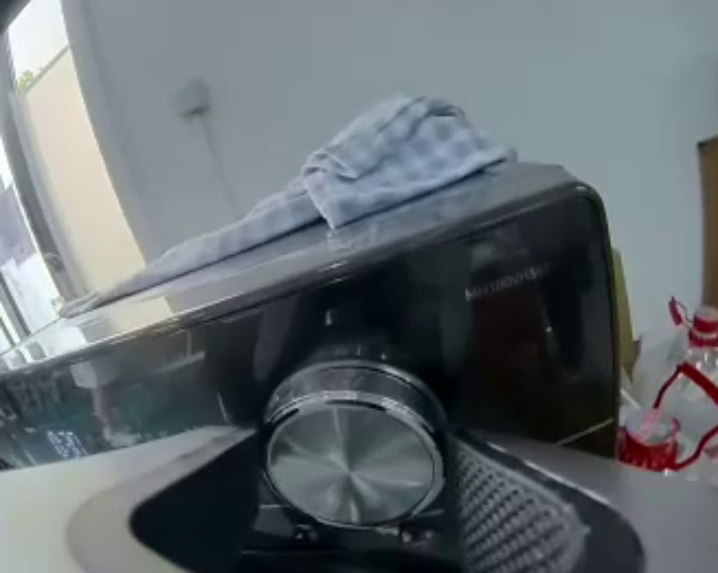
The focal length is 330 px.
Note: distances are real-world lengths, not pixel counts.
Distance from the spot at pixel (130, 104) to the spot at pixel (402, 20)?

78.9cm

The spot at pixel (233, 47) closer than the spot at pixel (571, 326)?

No

Distance of the spot at pixel (229, 308) from the lens?

10.8cm

Of the spot at pixel (354, 207) and the spot at pixel (130, 104), which has the smaller depth?

The spot at pixel (354, 207)

Can you measure the spot at pixel (571, 326) to the spot at pixel (233, 47)?

94.6cm

How far off is the spot at pixel (402, 20) from whoever took this picture?

63.7cm

